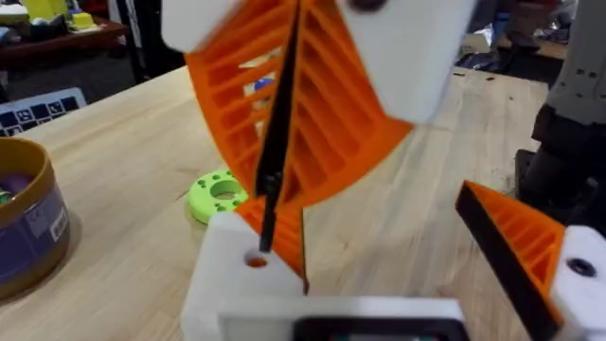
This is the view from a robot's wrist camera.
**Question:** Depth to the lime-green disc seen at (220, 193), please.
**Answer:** Approximately 17.0 inches

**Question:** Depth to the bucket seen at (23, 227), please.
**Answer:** Approximately 11.2 inches

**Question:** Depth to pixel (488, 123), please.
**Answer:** Approximately 24.9 inches

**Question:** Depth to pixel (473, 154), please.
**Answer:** Approximately 21.3 inches

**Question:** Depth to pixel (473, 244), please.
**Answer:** Approximately 15.2 inches

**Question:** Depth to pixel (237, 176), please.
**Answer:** Approximately 6.0 inches

